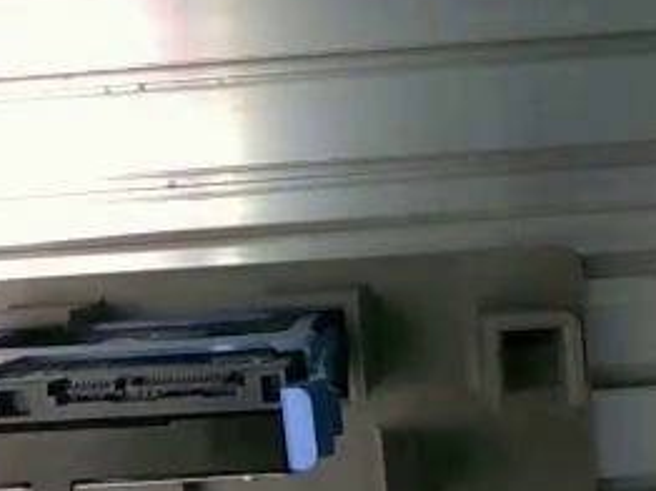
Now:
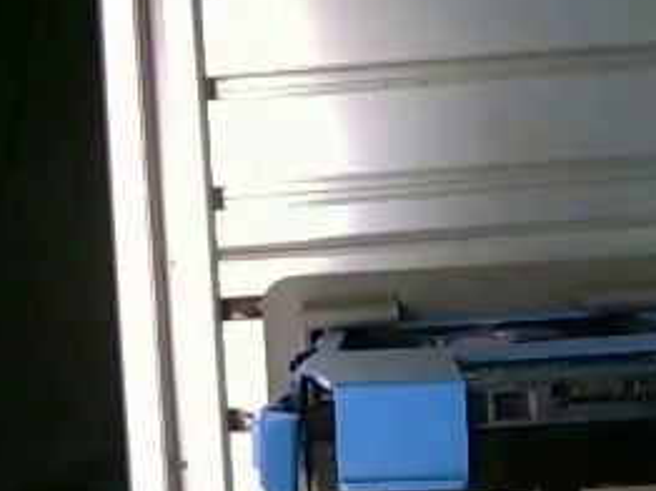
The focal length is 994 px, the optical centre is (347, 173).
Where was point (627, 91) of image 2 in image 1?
[337, 97]
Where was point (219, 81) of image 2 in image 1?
out of view
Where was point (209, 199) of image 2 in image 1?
out of view
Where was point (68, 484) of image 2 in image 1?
out of view
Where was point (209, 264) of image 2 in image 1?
out of view
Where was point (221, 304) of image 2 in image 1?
out of view
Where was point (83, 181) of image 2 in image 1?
out of view
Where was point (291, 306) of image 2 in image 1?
out of view
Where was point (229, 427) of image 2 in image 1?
out of view
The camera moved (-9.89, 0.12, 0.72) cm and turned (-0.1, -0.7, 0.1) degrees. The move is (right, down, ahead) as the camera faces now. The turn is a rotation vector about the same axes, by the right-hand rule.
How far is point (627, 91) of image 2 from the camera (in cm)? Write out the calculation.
Match in image 1: (337, 97)
Lens distortion: small
With the camera's turn undone = (337, 97) rotated by (0.1, 0.7, -0.1) degrees = (349, 95)
Disparity in x = 349 − 627 = -278 px
Pixels from centre = 349 − 347 = 2 px
Depth = (focal length × move right − pixels from centre × move ahead) / disparity = (994 × (-9.89) − 2 × 0.72) / (-278) = (-9830.66 − 1.44) / (-278) = -9832.1 / (-278) = 35.4 cm
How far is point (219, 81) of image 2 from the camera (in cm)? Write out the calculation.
Match in image 1: out of view, so can't triangulate
Estimated depth ≈ 36.2 cm
